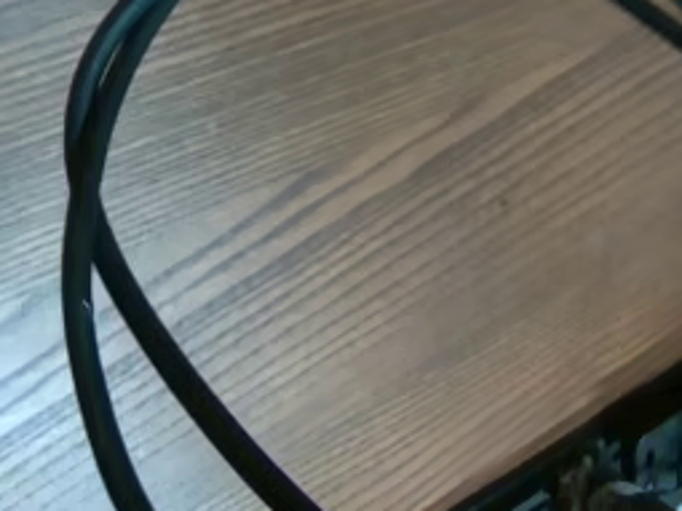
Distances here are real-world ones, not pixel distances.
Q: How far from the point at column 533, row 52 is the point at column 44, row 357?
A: ~22.2 cm.
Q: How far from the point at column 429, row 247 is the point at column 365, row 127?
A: ~6.6 cm.
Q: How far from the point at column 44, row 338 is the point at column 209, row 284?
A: ~6.1 cm.
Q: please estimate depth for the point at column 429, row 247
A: ~36.5 cm.
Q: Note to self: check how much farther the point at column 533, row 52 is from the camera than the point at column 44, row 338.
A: ~6.7 cm.
